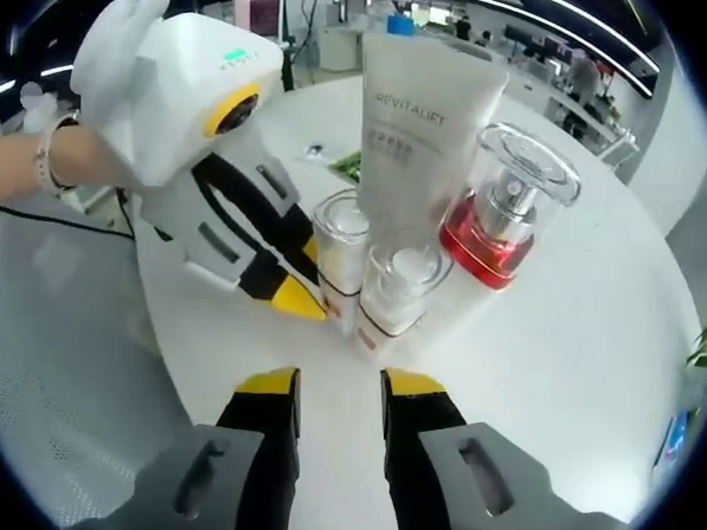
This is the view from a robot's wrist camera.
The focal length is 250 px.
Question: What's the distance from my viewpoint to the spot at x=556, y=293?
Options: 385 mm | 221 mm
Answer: 221 mm

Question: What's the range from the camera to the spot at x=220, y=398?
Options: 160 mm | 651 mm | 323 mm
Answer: 160 mm

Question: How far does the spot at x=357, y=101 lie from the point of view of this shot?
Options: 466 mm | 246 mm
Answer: 466 mm

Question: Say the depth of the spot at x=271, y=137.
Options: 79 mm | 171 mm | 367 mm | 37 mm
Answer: 367 mm

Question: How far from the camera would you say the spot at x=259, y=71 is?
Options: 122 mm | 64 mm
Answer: 64 mm

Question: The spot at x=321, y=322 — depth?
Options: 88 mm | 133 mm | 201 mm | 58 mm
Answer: 201 mm

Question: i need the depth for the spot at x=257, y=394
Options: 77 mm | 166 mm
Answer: 77 mm

